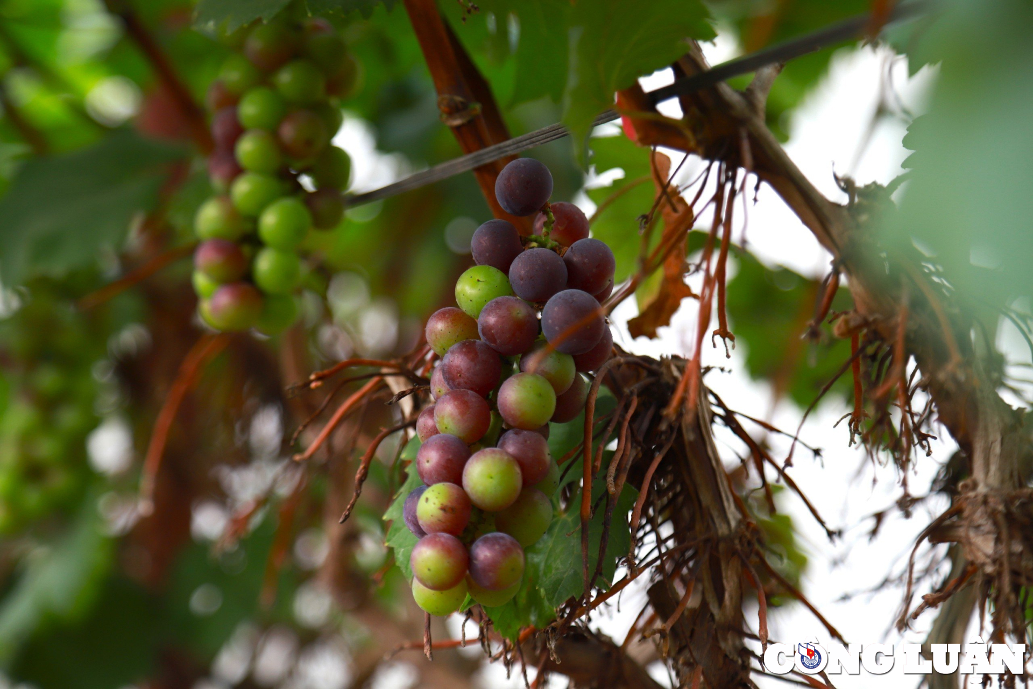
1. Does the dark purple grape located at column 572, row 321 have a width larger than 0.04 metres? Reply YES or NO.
NO
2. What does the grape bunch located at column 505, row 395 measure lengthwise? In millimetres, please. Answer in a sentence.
The object referred to as the grape bunch located at column 505, row 395 is roughly 137 millimetres long.
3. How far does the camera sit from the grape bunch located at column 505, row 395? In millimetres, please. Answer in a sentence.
The distance from the camera to the grape bunch located at column 505, row 395 is 282 millimetres.
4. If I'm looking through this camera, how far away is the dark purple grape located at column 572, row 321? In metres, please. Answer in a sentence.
The range from the camera to the dark purple grape located at column 572, row 321 is 0.279 metres.
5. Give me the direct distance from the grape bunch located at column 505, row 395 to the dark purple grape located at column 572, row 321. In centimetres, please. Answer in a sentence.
The actual distance between the grape bunch located at column 505, row 395 and the dark purple grape located at column 572, row 321 is close to 3.0 centimetres.
